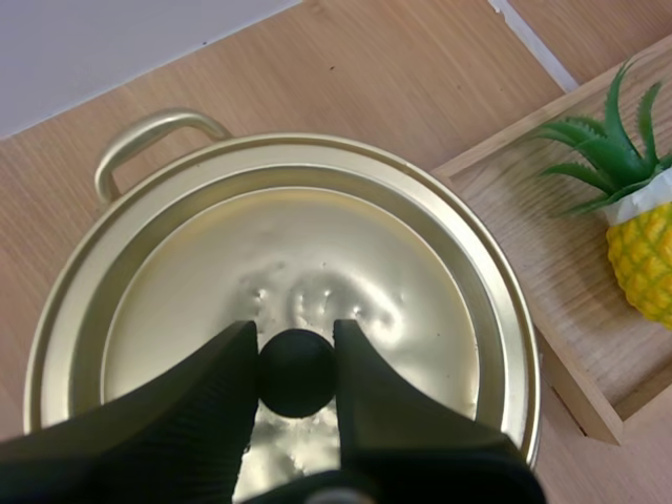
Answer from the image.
### Which is the closer of the two, the pineapple located at column 643, row 257 or the lid located at column 316, row 264?
The lid

### Can you estimate how far the tray located at column 572, row 394 is from the pineapple located at column 643, row 257? Round it. Say it as you would aloud.
Three inches

### How far is the lid located at column 316, row 264 located from pixel column 453, row 32? Round it. Say it as you would aloud.
Eight inches

### Guess how far pixel column 453, row 32 is from the lens. Round it. Say it as you would aloud.
Eleven inches

### What distance separates the tray located at column 572, row 394 from the camera? Round it. Say it as you would aloud.
Eight inches

### Guess how far pixel column 632, row 180 is from the lens. Round it. Say it as you would aloud.
Eight inches

### Quick check: how far is pixel column 166, row 454 from pixel column 191, row 132? Round it. Say it as you would aloud.
Eight inches

### What's the z-distance of pixel column 191, row 132 from the camera? Round it. Say it as you would aloud.
Nine inches

